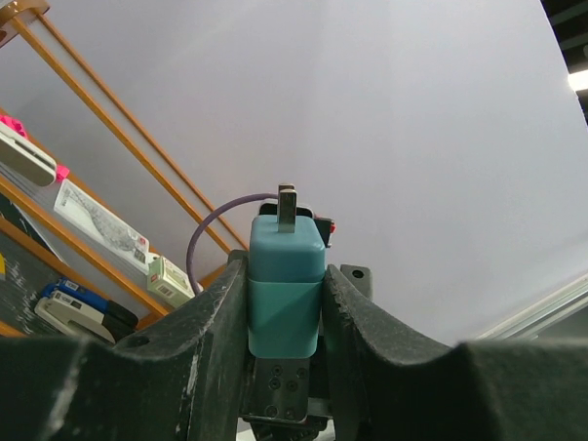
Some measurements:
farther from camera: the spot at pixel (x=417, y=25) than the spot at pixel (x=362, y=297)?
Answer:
Yes
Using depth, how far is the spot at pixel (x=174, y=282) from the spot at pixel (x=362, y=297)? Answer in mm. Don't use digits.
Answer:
Five hundred fifty-four millimetres
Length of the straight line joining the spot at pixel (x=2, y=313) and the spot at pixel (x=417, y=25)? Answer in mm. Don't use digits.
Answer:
Seven hundred ninety-two millimetres
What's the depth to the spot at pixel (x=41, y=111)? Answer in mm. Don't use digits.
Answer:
Six hundred ninety-three millimetres
